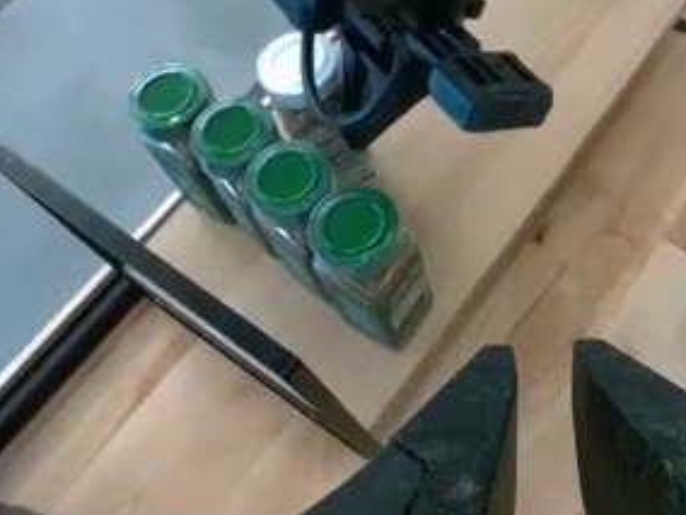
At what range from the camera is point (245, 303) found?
491 mm

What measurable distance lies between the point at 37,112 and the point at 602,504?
181.8cm

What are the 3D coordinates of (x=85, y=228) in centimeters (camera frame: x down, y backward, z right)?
(-1.3, -37.3, -11.4)

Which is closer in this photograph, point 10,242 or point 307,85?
point 307,85

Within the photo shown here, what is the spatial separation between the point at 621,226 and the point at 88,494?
1.241ft

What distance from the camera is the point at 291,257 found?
42.7 cm

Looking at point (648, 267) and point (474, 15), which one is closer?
point (474, 15)

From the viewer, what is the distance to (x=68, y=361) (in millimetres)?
541

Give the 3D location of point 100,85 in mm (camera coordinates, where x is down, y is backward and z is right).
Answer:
(-366, -1746, -507)

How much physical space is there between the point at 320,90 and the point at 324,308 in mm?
134

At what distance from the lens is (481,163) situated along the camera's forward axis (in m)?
0.500

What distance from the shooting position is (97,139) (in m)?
1.679

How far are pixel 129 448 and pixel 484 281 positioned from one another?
0.244m

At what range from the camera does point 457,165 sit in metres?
0.503

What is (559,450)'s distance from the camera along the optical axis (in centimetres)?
45.0

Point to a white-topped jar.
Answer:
(288, 68)

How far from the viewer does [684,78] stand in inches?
21.59

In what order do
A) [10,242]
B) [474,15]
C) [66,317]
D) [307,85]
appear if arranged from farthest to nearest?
[10,242]
[66,317]
[307,85]
[474,15]
